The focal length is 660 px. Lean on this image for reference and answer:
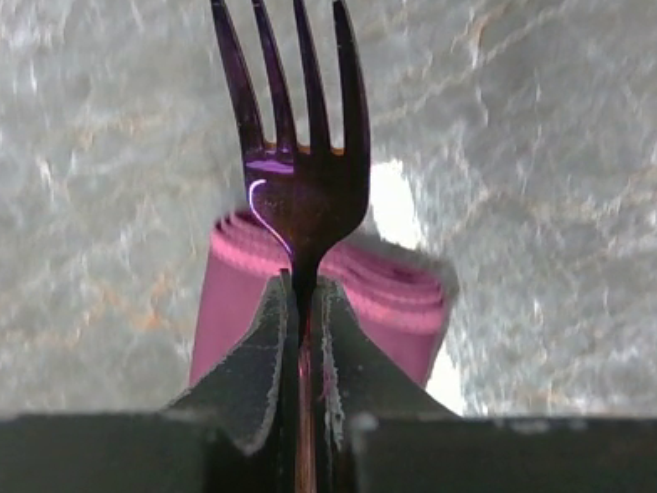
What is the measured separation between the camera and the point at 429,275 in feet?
0.752

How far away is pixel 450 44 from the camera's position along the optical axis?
0.696 feet

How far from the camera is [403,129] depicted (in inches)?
8.86

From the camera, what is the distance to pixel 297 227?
13.7 cm

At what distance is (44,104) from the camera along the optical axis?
28.1 cm

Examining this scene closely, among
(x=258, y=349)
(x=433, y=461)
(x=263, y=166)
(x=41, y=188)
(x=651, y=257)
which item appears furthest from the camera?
(x=41, y=188)

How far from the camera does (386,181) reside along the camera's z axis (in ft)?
0.761

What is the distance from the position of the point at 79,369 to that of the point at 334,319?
23.1 centimetres

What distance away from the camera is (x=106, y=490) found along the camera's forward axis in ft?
0.106

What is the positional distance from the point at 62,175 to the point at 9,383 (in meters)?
0.119

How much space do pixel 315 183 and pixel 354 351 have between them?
0.046m

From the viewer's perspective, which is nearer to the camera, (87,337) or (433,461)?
(433,461)

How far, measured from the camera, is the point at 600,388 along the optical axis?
0.222 m

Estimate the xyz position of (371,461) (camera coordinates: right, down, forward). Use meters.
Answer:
(0.002, 0.011, 0.034)

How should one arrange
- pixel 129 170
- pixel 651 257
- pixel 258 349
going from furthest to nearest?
pixel 129 170
pixel 651 257
pixel 258 349

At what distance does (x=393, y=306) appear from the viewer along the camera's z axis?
22.1cm

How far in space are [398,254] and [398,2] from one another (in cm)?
8.7

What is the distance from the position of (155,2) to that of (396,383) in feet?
0.690

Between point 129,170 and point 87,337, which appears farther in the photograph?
point 87,337

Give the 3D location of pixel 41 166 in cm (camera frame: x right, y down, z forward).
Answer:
(-12.9, -3.6, 29.0)

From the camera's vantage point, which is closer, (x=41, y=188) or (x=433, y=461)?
(x=433, y=461)

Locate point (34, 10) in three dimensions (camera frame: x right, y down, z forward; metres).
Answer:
(-0.126, -0.101, 0.272)

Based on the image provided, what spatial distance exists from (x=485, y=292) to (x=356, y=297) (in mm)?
45
